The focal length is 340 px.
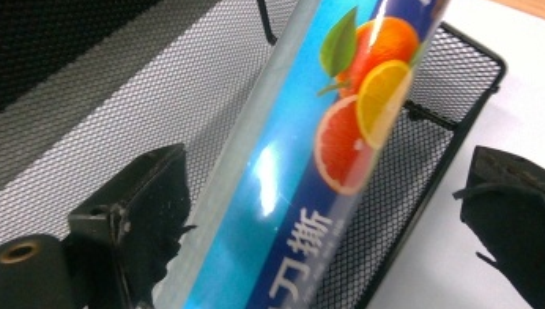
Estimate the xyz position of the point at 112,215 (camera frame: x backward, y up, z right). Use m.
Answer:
(-0.064, -0.011, -0.029)

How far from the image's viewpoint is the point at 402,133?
23.5cm

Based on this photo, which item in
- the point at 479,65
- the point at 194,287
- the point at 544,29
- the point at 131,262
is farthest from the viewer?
the point at 544,29

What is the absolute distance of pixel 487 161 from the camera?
0.080 meters

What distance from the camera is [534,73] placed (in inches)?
9.55

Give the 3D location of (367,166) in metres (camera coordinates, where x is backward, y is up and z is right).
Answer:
(-0.124, -0.004, 0.035)

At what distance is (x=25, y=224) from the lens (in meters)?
0.252

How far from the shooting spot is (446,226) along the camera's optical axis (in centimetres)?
20.7

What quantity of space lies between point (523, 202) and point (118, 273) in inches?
3.27

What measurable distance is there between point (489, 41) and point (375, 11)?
0.205 metres

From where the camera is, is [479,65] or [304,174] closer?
[304,174]

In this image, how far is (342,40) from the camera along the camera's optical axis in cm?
11.7

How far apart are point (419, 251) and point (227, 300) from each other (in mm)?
138

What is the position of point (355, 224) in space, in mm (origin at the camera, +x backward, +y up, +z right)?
(-213, -44, 52)

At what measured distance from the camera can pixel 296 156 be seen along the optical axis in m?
0.116

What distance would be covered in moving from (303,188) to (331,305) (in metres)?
0.113

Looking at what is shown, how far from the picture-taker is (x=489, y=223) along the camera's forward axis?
0.080 m

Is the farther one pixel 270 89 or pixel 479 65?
pixel 479 65

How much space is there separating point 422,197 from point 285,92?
9.1cm

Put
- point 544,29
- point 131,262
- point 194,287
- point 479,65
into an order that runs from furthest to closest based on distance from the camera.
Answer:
point 544,29 → point 479,65 → point 194,287 → point 131,262

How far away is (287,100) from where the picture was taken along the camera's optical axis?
121mm

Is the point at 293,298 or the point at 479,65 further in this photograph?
the point at 479,65
